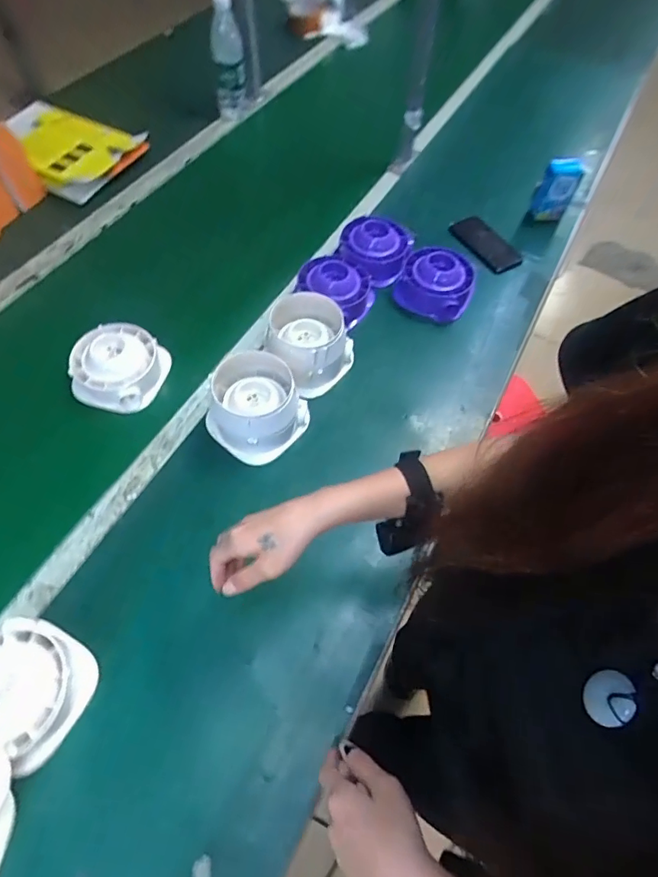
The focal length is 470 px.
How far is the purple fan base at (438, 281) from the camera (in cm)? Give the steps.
Edge pixels: (403, 268), (470, 301)
True span ≈ 13.6 cm
Span in the image = sqrt((470 - 403)^2 + (301 - 268)^2) = 75 px
Distance from the camera = focal length * true span / span in the image = 470 * 13.6 / 75 = 85.2 cm
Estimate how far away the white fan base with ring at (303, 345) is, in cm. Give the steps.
Edge pixels: (279, 299), (340, 379)
True span ≈ 16.4 cm
Span in the image = sqrt((340 - 279)^2 + (379 - 299)^2) = 101 px
Distance from the camera = focal length * true span / span in the image = 470 * 16.4 / 101 = 76.3 cm
